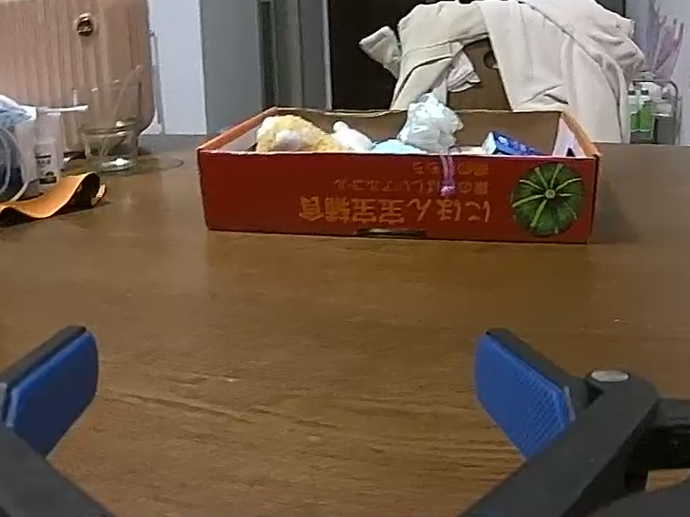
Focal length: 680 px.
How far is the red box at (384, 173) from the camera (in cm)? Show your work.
True span ≈ 32.2 cm
Edges: (198, 171), (597, 177)
Span in the image = √((597 − 198)² + (177 − 171)²) = 399 px
Distance = focal length × true span / span in the image = 680 × 32.2 / 399 = 54.9 cm
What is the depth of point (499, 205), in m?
0.51
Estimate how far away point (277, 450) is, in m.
0.28
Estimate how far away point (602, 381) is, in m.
0.09
